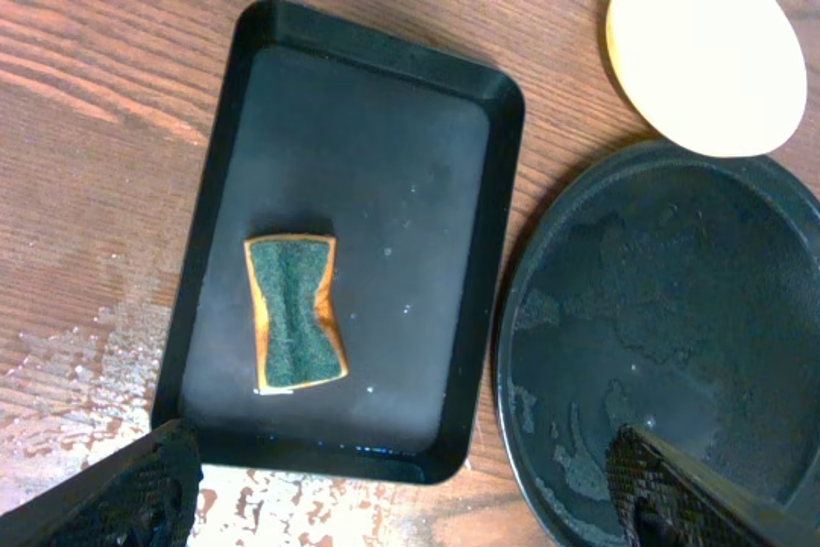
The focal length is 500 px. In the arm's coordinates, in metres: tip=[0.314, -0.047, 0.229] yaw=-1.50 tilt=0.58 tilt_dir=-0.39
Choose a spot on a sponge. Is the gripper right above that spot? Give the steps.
Sponge: at (301, 362)
Going straight down, the gripper lands at: (303, 349)
Gap right in the picture ≈ 0.000 m
Gap up in the picture ≈ -0.007 m
Picture right, in the arm's axes = (cos(yaw), sin(yaw)) = (cos(-1.50), sin(-1.50)) = (0.071, -0.997)
Picture up, in the arm's axes = (-sin(yaw), cos(yaw)) = (0.997, 0.071)
Move = gap right × picture right + gap up × picture up = 0.000 × (0.071, -0.997) + (-0.007) × (0.997, 0.071) = (-0.007, 0.000) m
New position = tip + move = (0.314, -0.047) + (-0.007, 0.000) = (0.307, -0.047) m
Distance to move = √((-0.007)² + 0.000²) = 0.007 m
Lined up (within 0.02 m)? 0.007 < 0.02, so yes
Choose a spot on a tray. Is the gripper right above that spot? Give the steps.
Tray: at (368, 129)
Going straight down, the gripper lands at: (303, 349)
Gap right in the picture ≈ 0.042 m
Gap up in the picture ≈ 0.147 m
Picture right, in the arm's axes = (cos(yaw), sin(yaw)) = (cos(-1.50), sin(-1.50)) = (0.071, -0.997)
Picture up, in the arm's axes = (-sin(yaw), cos(yaw)) = (0.997, 0.071)
Move = gap right × picture right + gap up × picture up = 0.042 × (0.071, -0.997) + 0.147 × (0.997, 0.071) = (0.150, -0.031) m
New position = tip + move = (0.314, -0.047) + (0.150, -0.031) = (0.464, -0.078) m
Distance to move = √(0.150² + (-0.031)²) = 0.153 m
Lined up (within 0.02 m)? 0.153 ≥ 0.02, so no
